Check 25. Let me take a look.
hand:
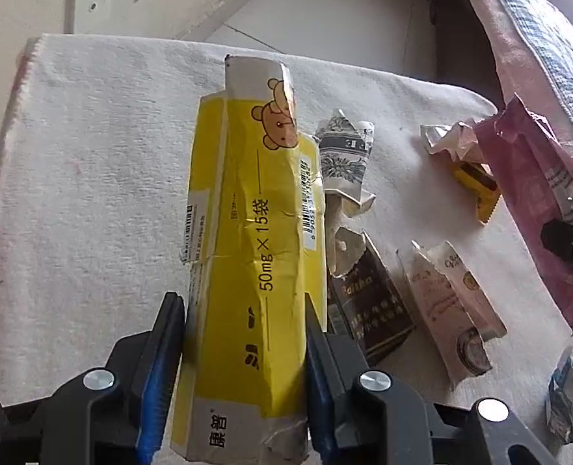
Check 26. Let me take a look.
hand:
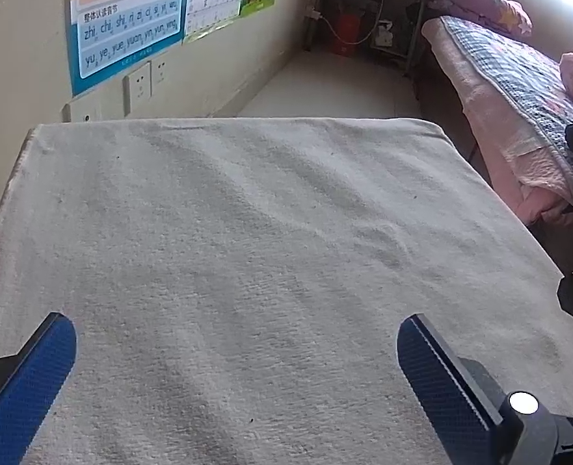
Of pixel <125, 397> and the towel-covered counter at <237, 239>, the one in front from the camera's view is pixel <125, 397>.
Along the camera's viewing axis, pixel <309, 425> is 21.4cm out.
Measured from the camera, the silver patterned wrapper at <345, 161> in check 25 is 25.5cm away.
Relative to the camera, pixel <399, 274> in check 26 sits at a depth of 32.2cm.
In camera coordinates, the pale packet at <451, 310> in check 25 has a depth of 25.0cm.
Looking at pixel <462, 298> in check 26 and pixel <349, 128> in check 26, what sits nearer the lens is pixel <462, 298> in check 26.
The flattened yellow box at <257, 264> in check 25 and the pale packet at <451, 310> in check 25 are 20.2cm apart.
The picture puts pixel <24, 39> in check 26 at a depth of 40.8cm.
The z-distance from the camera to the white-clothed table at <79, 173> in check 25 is 22.5cm.
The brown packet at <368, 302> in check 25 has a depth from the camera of 24.4cm.
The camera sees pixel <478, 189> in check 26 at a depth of 45.4cm.
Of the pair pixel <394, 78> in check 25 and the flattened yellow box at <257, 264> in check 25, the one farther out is pixel <394, 78> in check 25.
